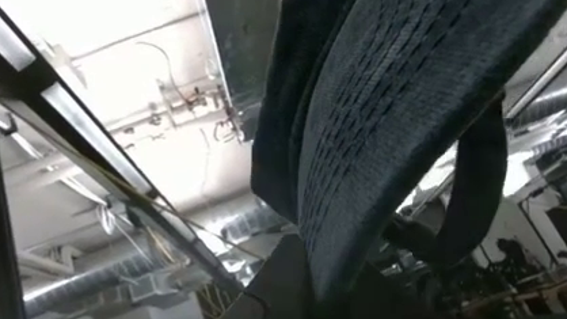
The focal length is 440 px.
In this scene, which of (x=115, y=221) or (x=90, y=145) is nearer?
(x=90, y=145)

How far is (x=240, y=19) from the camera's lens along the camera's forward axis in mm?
2277

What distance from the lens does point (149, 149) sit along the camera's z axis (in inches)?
135.36

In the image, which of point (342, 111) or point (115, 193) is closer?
point (342, 111)

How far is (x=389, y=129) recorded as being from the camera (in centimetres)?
8.0

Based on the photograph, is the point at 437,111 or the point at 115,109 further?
the point at 115,109

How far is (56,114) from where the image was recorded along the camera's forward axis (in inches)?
61.46

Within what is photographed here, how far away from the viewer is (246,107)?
119.61 inches

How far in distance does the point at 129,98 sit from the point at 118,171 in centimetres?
101.6

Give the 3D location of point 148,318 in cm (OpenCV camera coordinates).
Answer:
(-159.8, 187.8, 504.7)

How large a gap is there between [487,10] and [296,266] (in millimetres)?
55

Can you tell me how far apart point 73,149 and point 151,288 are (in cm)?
385.8

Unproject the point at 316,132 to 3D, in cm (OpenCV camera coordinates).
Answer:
(0.7, -0.6, 10.1)

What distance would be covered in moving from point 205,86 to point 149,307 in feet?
10.427

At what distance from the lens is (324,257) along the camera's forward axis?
3.49 inches

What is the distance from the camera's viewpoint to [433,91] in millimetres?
74

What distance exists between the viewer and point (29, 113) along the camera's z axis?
1488 millimetres
